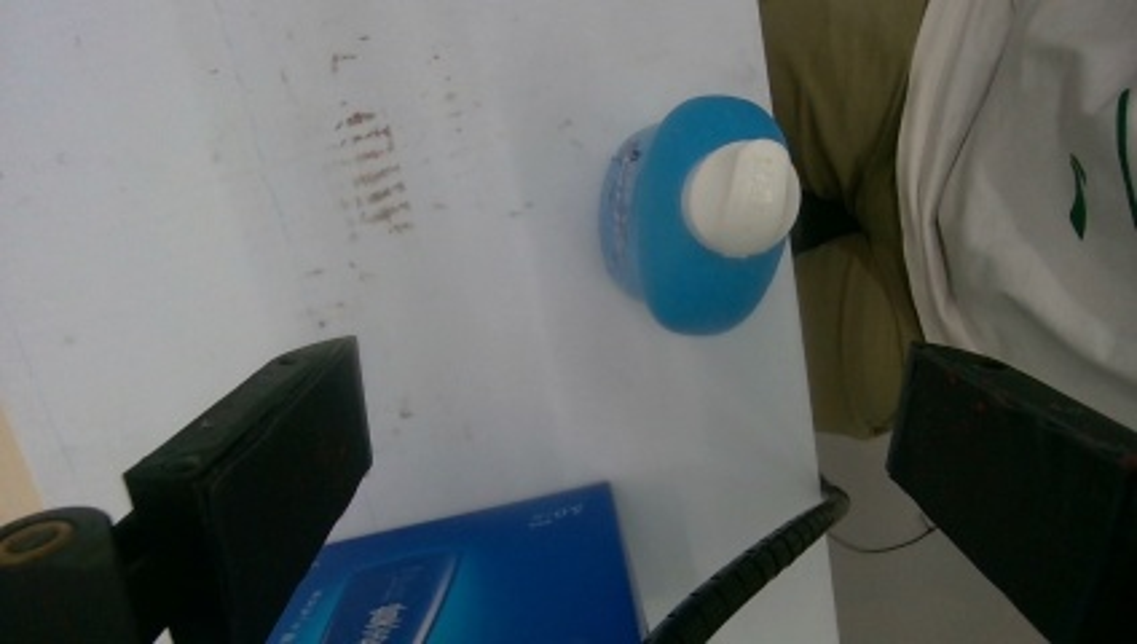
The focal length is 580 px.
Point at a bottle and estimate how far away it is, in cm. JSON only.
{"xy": [703, 229], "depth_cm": 17.2}
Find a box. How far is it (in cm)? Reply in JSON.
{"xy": [470, 575], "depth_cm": 32.0}
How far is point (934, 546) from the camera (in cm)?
114.2
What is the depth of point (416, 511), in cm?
38.7
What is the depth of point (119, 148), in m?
0.337
